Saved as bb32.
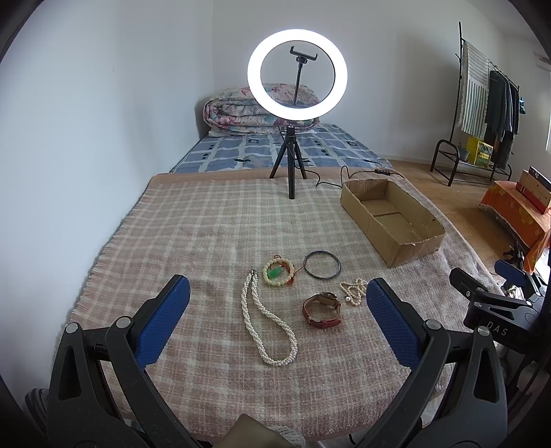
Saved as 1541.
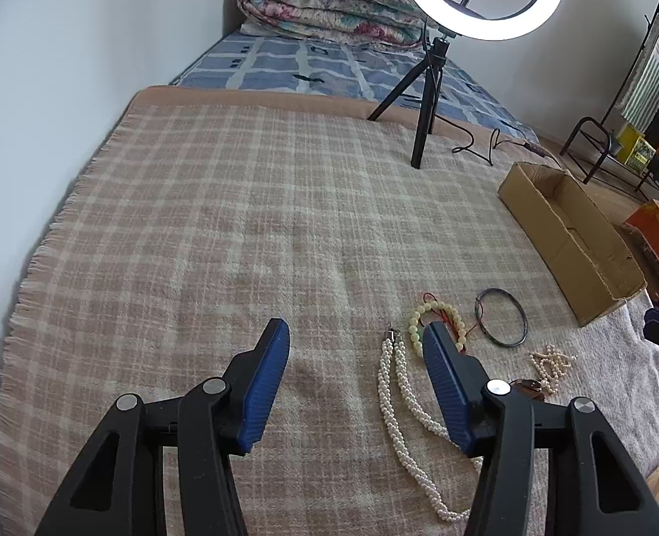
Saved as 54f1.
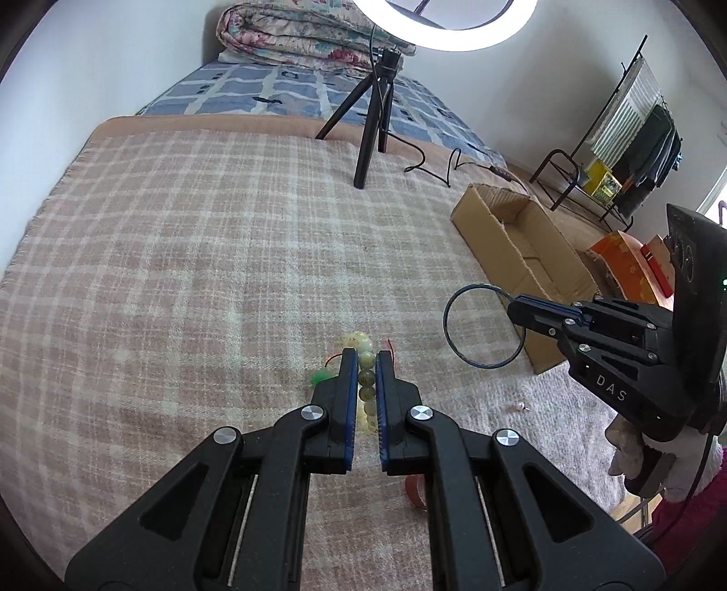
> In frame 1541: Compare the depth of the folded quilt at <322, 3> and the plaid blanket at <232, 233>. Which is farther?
The folded quilt
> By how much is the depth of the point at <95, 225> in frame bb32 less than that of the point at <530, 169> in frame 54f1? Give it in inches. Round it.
60 in
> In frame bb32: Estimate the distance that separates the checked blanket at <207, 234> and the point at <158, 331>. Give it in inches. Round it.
Roughly 16 in
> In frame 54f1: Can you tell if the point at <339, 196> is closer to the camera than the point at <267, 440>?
No
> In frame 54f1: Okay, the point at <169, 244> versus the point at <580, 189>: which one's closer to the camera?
The point at <169, 244>
